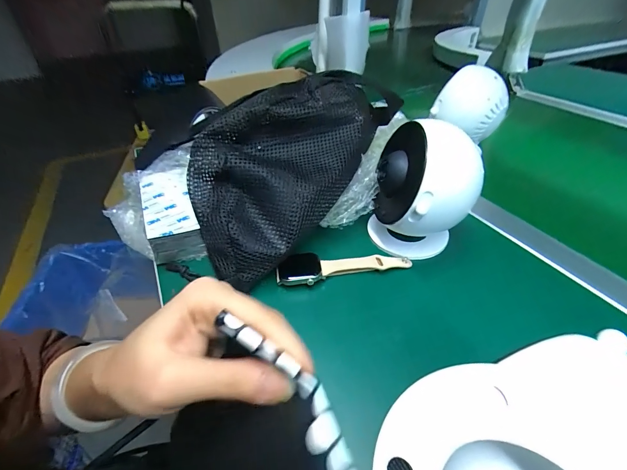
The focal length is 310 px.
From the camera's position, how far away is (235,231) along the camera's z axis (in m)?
0.260

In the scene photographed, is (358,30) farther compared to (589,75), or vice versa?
(589,75)

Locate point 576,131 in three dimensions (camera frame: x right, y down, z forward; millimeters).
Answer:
(534, -211, 626)

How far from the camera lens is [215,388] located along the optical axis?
0.129 meters

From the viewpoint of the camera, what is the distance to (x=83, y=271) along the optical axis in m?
1.035

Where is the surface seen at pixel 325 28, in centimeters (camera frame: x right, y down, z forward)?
(2.0, -32.9, 49.0)

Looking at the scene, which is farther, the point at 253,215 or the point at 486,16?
the point at 486,16

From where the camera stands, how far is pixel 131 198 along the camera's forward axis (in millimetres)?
349

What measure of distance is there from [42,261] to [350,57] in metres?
1.117

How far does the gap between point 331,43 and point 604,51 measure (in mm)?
1115

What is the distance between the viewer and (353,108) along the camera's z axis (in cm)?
34.5

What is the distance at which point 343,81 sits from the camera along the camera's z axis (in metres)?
0.347

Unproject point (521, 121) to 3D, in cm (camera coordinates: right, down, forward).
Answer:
(47.4, -26.0, 70.1)

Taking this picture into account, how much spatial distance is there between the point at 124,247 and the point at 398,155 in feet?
3.418

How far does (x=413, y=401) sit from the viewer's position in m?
0.106

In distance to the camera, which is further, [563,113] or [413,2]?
[413,2]

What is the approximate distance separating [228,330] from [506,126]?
0.822 meters

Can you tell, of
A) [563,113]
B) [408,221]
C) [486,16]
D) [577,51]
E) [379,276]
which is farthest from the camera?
[486,16]

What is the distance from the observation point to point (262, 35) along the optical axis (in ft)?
4.305

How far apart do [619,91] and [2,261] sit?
1.840 m

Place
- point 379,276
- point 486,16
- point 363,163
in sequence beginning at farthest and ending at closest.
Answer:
point 486,16 → point 363,163 → point 379,276

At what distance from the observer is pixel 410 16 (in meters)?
1.801

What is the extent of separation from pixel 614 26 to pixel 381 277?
1.968 m
